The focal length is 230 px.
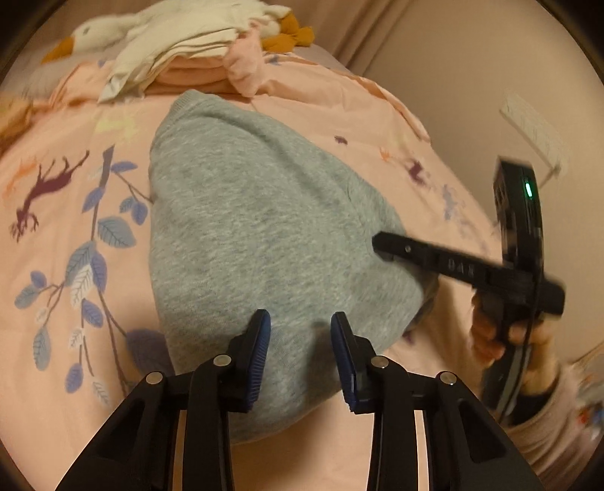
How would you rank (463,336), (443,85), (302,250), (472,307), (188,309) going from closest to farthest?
1. (188,309)
2. (302,250)
3. (463,336)
4. (472,307)
5. (443,85)

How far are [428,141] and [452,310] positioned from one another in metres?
0.687

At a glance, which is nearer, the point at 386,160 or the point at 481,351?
the point at 481,351

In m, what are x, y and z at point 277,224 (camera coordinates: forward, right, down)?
(0.150, -0.015, -0.023)

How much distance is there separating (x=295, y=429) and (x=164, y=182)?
0.186 meters

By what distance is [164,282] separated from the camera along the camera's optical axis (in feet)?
0.383

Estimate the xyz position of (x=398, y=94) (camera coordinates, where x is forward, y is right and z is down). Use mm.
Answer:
(1021, 565, -960)

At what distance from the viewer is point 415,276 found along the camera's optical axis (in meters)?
0.174

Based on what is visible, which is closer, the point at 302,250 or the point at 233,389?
the point at 233,389

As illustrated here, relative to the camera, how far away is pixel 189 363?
0.098 meters

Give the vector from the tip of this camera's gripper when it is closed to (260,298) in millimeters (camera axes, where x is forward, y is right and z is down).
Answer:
(-6, -22, -13)

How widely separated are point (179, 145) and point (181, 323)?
132mm

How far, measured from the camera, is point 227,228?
0.437 feet

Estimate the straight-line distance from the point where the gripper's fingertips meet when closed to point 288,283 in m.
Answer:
0.023

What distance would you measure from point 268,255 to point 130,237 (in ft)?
0.343

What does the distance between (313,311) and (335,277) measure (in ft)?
0.104

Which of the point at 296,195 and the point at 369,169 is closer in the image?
the point at 296,195

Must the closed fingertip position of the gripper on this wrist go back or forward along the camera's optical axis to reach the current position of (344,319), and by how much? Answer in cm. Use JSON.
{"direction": "back", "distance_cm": 2.1}

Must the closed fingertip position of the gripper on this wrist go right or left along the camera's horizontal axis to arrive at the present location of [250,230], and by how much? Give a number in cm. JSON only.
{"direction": "left", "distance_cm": 3.1}

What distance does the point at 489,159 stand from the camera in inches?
29.13

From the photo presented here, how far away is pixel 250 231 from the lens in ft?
0.456

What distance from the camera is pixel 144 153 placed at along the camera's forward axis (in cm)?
18.2

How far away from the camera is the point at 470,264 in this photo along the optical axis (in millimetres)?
121

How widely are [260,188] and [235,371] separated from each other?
12.2cm

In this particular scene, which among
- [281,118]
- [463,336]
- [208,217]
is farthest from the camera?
[281,118]

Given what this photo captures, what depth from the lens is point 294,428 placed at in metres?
0.115

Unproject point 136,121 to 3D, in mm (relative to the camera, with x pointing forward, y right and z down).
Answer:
(205, -213, -178)
